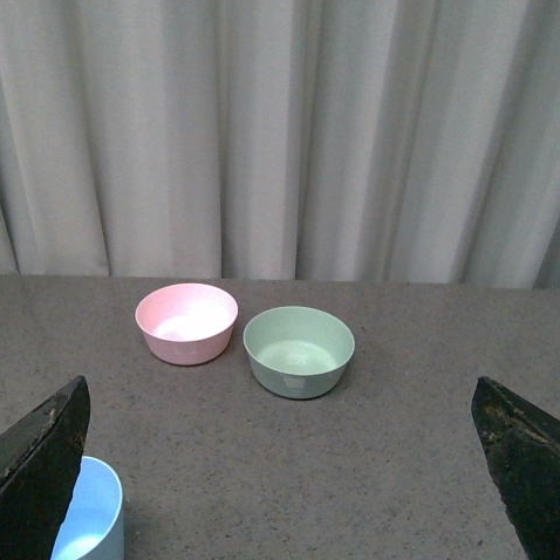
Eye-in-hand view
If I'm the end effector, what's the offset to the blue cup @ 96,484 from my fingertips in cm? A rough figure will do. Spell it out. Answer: Left: eleven centimetres / down: twenty-two centimetres / forward: fourteen centimetres
